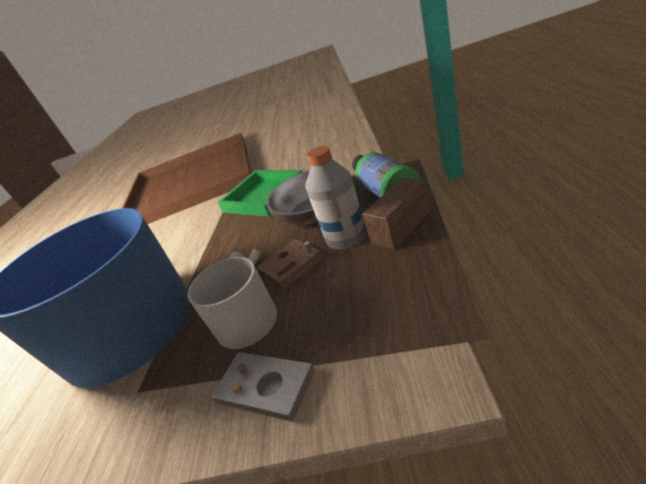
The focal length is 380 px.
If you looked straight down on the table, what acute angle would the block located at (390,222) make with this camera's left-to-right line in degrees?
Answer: 47 degrees.
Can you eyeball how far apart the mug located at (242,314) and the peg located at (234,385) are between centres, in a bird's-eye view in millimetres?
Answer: 105 millimetres.
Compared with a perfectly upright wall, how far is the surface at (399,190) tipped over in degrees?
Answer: 90 degrees.
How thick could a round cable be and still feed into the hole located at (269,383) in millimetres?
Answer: 28 millimetres.
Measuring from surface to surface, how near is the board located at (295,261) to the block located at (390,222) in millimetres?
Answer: 70 millimetres.
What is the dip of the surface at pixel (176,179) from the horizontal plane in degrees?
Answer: 0 degrees.
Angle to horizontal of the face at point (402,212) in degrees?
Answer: 90 degrees.
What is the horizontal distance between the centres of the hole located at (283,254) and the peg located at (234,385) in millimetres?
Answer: 210 millimetres.
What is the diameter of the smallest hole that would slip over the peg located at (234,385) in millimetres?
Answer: 10 millimetres.
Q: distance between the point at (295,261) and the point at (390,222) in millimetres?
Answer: 140 millimetres.
